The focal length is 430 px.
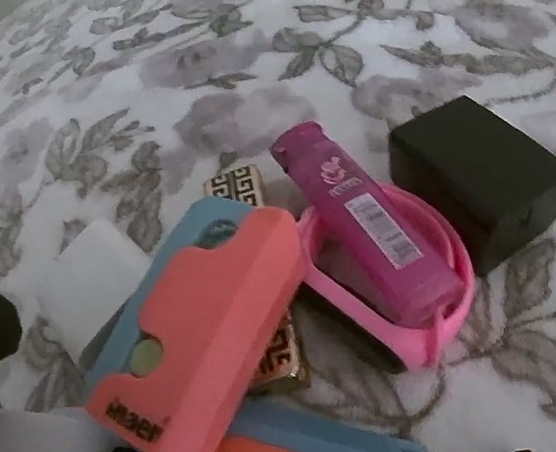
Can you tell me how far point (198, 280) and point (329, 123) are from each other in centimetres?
10.4

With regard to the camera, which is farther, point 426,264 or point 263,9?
point 263,9

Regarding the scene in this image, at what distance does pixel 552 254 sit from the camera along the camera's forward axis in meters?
0.12

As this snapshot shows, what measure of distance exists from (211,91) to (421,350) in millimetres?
168

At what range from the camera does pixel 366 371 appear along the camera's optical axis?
11.9cm

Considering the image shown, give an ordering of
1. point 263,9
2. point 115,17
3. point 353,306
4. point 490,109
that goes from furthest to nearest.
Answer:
point 115,17 → point 263,9 → point 490,109 → point 353,306

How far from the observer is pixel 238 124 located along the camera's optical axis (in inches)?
7.62

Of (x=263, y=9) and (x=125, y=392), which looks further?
(x=263, y=9)

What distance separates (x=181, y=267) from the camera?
0.361ft

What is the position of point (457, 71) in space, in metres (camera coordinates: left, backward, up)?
(-0.083, -0.186, 0.080)

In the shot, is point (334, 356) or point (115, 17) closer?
point (334, 356)

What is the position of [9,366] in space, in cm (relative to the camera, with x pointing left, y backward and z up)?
(12.0, -15.3, -5.3)

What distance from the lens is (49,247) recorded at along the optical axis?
184mm

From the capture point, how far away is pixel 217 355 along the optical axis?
0.09m

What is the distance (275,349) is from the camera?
0.375ft

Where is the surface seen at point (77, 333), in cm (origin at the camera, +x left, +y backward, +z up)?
(6.4, -12.0, -3.1)

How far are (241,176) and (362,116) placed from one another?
6.2 centimetres

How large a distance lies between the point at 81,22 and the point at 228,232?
1.231 feet

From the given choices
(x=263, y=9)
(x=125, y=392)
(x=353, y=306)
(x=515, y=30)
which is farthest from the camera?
(x=263, y=9)

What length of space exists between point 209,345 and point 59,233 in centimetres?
13.1

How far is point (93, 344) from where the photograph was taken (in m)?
0.12

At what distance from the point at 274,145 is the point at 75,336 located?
9.2cm

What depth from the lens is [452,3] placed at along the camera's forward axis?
0.23 m
